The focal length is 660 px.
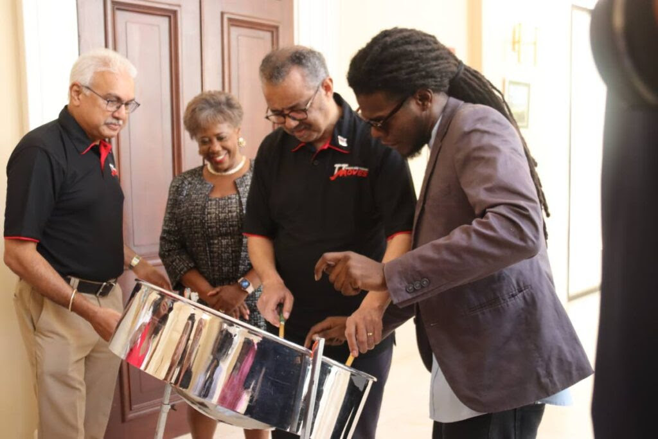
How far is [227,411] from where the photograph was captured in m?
1.18

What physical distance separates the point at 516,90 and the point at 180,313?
11.4 feet

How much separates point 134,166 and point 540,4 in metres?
3.10

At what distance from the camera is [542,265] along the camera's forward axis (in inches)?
46.9

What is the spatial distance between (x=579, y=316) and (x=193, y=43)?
3.37 metres

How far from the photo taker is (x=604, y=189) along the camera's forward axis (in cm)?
33

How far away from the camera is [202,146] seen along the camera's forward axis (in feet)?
7.03

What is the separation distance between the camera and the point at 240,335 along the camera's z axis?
1174 mm

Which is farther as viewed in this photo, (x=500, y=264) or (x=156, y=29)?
(x=156, y=29)

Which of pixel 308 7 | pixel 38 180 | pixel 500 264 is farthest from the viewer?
pixel 308 7

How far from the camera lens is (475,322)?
45.6 inches

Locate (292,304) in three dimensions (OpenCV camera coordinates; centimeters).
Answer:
(-9, 21, 162)

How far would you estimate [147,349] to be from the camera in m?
1.24

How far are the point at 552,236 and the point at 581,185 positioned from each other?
691mm

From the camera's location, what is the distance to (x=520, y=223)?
1027 mm

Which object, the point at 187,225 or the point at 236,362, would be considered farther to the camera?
the point at 187,225

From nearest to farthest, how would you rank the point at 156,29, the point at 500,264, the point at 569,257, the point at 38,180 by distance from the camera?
the point at 500,264 < the point at 38,180 < the point at 156,29 < the point at 569,257

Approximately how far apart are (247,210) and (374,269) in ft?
2.37

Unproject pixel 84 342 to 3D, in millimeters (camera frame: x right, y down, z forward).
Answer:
(-746, 376, 2027)

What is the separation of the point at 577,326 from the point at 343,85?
7.90 ft

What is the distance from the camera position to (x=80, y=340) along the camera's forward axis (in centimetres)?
202

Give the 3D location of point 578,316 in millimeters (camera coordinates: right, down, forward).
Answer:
(1760, 684, 4688)
